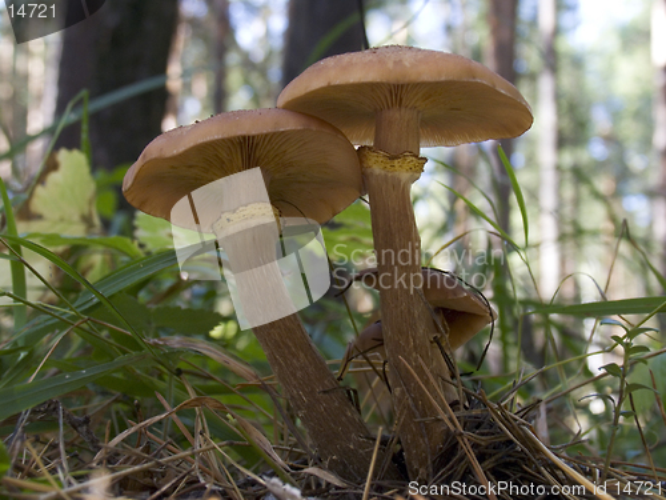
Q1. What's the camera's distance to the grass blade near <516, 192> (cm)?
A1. Its depth is about 20.0 cm.

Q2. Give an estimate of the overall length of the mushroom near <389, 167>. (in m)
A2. Roughly 0.126 m.

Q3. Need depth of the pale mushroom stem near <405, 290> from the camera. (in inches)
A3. Estimated at 7.6 in.

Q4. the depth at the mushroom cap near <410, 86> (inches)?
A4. About 7.6 in.

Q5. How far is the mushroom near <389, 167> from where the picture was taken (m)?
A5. The mushroom near <389, 167> sits about 0.198 m away.

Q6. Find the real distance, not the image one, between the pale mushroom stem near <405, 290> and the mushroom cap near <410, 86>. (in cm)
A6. I'd say 5.9 cm.

